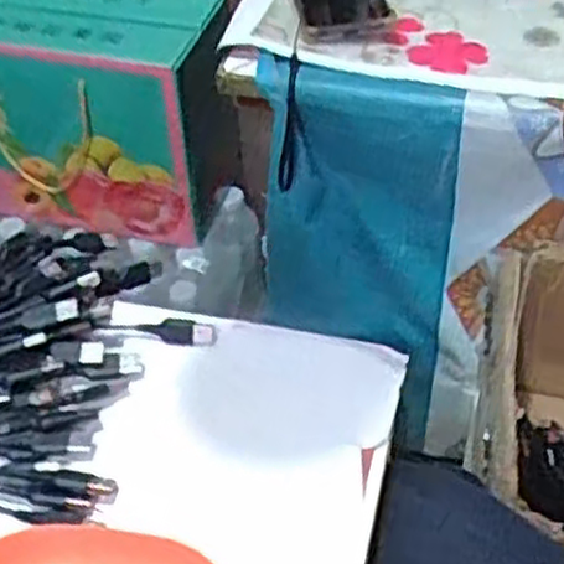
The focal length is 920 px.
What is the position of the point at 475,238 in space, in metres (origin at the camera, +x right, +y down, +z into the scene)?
(0.173, -0.039, 0.814)

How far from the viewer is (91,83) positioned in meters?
0.903

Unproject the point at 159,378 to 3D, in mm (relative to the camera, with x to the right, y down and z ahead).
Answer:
(-72, 56, 541)

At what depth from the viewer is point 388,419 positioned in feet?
1.663

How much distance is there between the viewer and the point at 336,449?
497 millimetres

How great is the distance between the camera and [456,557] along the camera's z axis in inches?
18.90

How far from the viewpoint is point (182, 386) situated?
1.758 ft

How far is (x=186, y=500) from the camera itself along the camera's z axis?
19.11 inches

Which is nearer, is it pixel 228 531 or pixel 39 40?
pixel 228 531

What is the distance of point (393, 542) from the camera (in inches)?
18.61

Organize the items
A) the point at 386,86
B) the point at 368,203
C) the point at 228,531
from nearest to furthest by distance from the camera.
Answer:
1. the point at 228,531
2. the point at 386,86
3. the point at 368,203

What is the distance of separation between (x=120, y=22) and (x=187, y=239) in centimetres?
24.6

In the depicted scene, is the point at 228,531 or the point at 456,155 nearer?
the point at 228,531

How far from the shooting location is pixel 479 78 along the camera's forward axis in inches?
28.62

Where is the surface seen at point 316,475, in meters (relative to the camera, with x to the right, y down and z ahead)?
(0.018, 0.102, 0.487)

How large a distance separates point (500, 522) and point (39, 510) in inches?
10.02

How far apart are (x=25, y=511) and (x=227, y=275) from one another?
0.577 m

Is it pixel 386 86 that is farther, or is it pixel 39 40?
pixel 39 40

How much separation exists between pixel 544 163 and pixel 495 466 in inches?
9.80

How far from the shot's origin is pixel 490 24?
79.1 centimetres

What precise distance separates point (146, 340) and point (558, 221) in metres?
0.390

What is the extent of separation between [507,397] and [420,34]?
0.325 meters

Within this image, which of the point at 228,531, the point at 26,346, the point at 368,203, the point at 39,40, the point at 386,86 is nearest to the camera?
the point at 228,531
